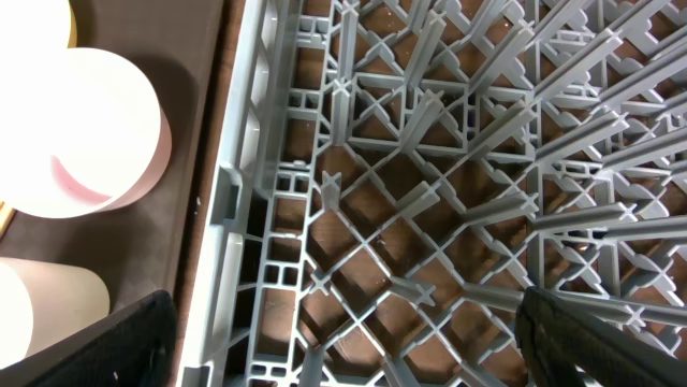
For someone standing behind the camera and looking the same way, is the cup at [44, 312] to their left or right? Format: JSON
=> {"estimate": "left"}
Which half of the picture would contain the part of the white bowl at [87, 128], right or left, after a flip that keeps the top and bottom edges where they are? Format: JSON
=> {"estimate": "right"}
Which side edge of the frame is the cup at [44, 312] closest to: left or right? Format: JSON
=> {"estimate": "left"}
